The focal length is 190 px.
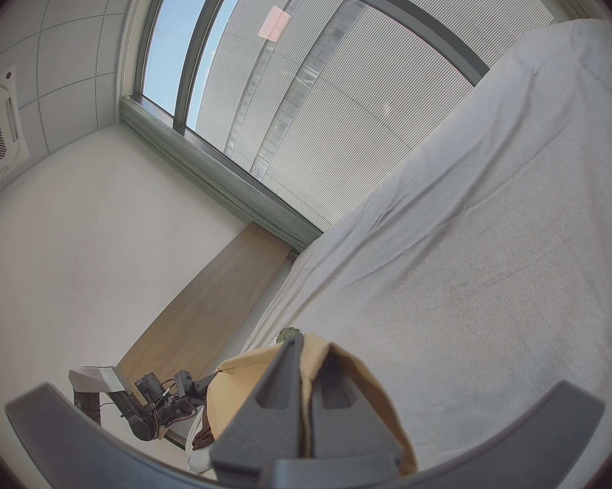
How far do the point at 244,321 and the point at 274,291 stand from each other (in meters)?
0.310

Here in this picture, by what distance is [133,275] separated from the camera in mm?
881

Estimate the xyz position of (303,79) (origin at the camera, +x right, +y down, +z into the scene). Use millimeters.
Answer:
(-10, -926, 834)

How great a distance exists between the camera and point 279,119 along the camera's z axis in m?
1.040

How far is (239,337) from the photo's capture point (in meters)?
1.013

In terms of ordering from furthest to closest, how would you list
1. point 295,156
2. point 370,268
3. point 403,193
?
point 295,156 > point 403,193 > point 370,268

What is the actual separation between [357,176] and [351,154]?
5.41 inches

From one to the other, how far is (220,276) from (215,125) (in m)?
1.162

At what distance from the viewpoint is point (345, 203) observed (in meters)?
1.212

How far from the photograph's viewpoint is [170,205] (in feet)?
4.082

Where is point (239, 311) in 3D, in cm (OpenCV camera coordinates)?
(-39.6, 40.6, 105.9)

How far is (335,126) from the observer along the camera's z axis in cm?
95.0

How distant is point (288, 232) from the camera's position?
1396 mm

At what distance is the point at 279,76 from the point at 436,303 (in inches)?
50.98

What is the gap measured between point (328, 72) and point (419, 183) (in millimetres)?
825

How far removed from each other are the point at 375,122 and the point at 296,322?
1.017 m

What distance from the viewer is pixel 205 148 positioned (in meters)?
1.333

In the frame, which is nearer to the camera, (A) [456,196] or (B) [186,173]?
(A) [456,196]

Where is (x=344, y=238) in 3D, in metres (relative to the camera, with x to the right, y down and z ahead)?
(0.161, -0.023, 0.778)

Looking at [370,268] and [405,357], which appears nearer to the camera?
[405,357]

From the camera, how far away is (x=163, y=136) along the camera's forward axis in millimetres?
1195

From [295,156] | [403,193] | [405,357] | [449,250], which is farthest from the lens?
[295,156]

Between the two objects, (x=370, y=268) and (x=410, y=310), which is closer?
(x=410, y=310)
